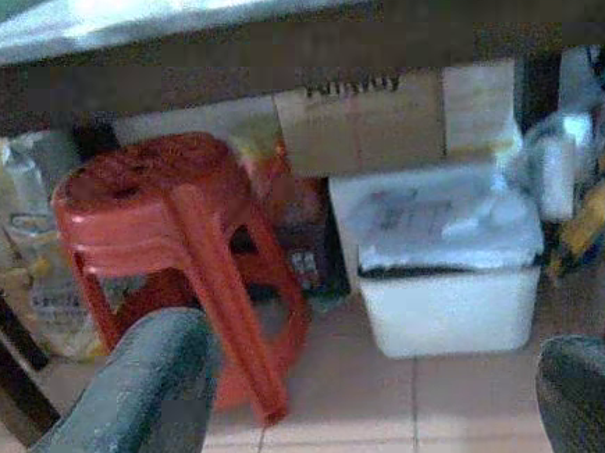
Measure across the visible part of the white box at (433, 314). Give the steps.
True size ≈ 28.6 cm
Opposite edges: (371, 319), (533, 308)
Apparent size = √((533 - 371)² + (319 - 308)²) = 162 px
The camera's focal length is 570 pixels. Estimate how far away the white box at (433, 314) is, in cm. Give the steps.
Depth = focal length × true size / apparent size = 570 × 28.6 / 162 = 100.6 cm
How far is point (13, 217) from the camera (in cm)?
115.9
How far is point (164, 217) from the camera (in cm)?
80.9
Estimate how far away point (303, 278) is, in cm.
126.2
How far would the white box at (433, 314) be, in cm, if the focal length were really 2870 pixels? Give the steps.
Depth = focal length × true size / apparent size = 2870 × 28.6 / 162 = 506.7 cm
